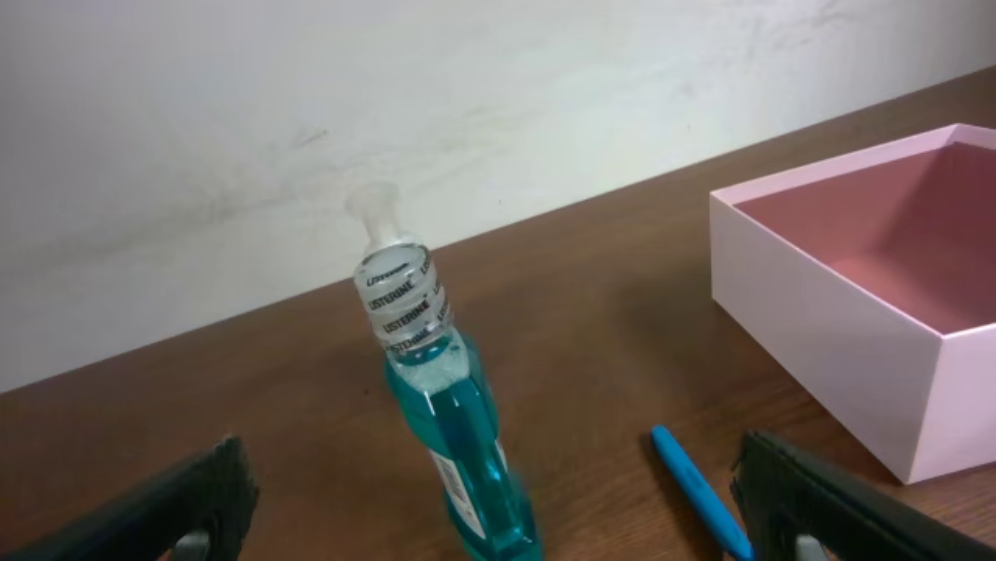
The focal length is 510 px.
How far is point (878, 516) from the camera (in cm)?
6.2
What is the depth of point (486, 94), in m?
0.570
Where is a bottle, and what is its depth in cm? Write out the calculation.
Pixel: (433, 371)
Endpoints: (395, 393), (480, 364)
Size in the image = sqrt((480 - 395)^2 + (393 - 364)^2) = 90 px
Physical size ≈ 3.7 cm
Distance = focal length * physical size / size in the image = 510 * 3.7 / 90 = 21.0 cm
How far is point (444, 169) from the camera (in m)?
0.596
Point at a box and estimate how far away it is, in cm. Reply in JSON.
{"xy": [856, 234], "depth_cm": 39.3}
